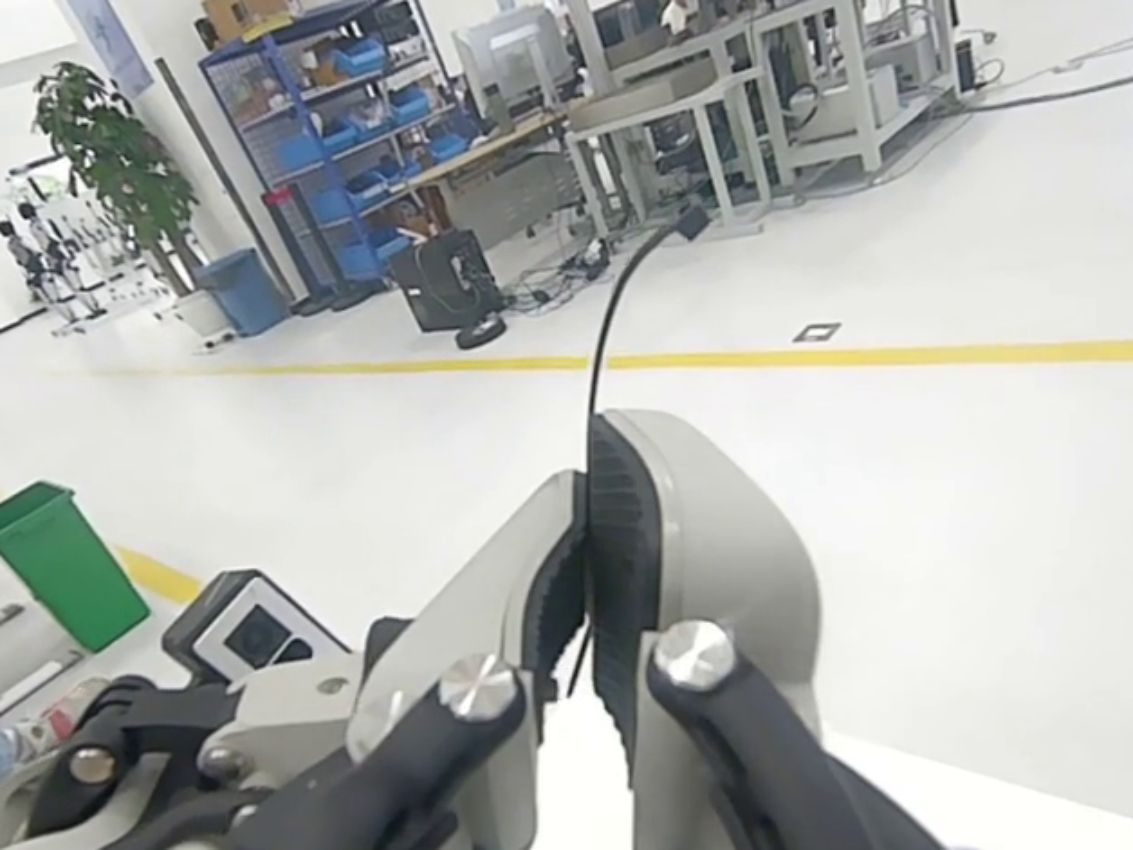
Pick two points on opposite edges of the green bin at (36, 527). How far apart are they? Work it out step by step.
Actual span ≈ 53.2 cm
Edges: (6, 498), (132, 627)
Span in pixels = sqrt((132 - 6)^2 + (627 - 498)^2) = 180 px
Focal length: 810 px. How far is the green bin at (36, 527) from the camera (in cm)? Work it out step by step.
Distance from the camera = focal length * actual span / span in pixels = 810 * 53.2 / 180 = 239.4 cm
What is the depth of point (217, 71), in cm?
425.4
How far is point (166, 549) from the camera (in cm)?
283.8
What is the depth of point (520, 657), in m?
0.094
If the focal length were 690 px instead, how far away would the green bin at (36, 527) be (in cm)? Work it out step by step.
Distance from the camera = focal length * actual span / span in pixels = 690 * 53.2 / 180 = 203.9 cm
